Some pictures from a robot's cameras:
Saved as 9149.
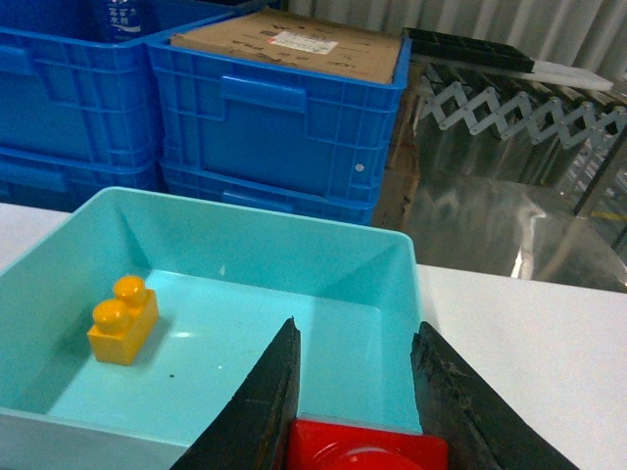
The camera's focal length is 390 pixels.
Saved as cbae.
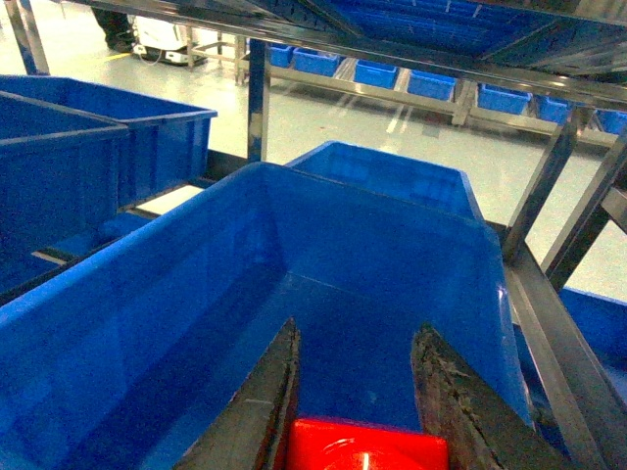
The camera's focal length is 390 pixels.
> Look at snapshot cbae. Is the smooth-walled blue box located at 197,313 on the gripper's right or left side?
Left.
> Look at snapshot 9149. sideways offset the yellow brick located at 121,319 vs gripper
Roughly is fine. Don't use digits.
Left one hundred seventy-one millimetres.
